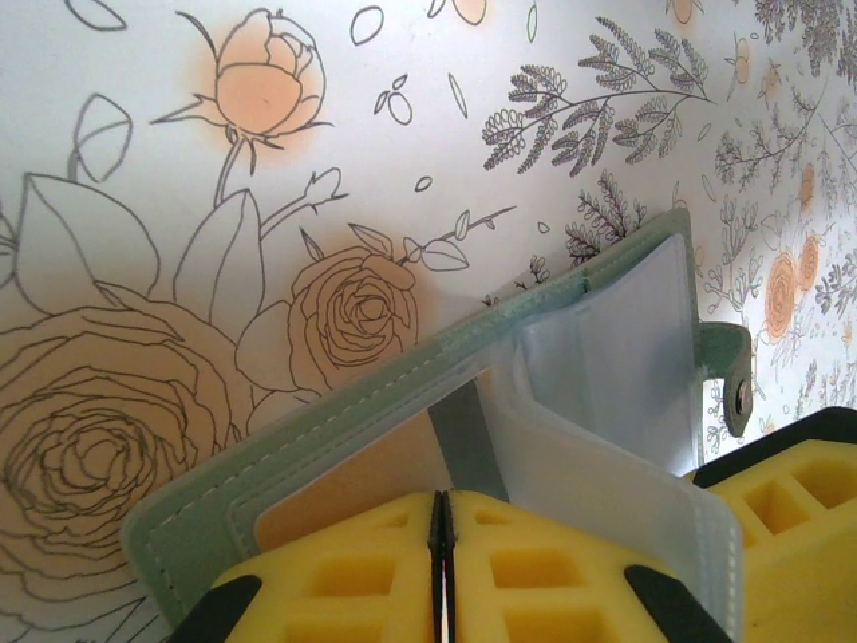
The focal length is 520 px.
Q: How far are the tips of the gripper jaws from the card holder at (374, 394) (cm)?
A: 2.5
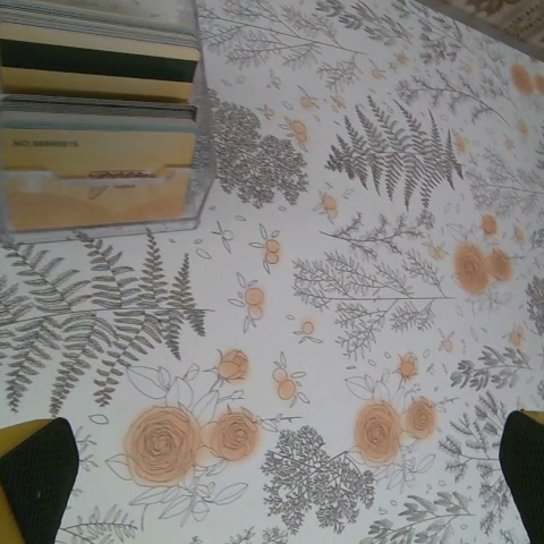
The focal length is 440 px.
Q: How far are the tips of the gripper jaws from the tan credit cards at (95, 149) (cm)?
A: 16.4
